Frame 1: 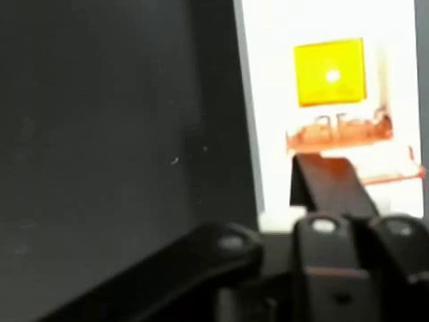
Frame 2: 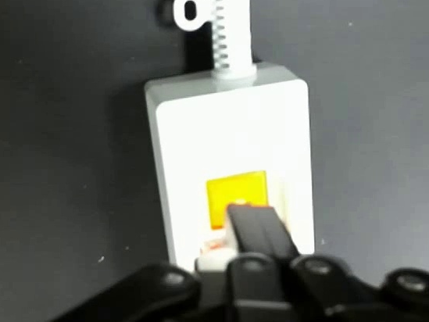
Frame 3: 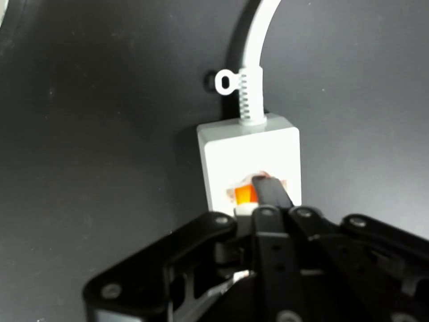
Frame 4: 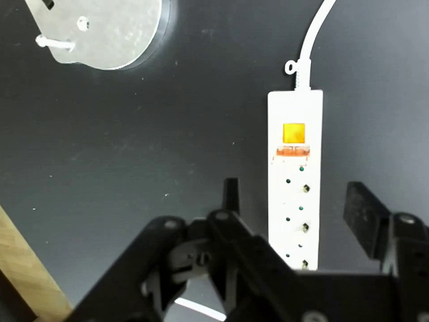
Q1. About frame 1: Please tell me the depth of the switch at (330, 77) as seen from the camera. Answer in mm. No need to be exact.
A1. Approximately 197 mm.

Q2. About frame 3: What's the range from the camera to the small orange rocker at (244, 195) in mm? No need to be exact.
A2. The depth is 173 mm.

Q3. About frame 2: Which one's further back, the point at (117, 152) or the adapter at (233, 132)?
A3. the point at (117, 152)

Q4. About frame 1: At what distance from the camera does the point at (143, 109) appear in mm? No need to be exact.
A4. 232 mm, roughly.

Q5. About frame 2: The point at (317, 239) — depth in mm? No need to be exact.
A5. The point at (317, 239) sits about 250 mm away.

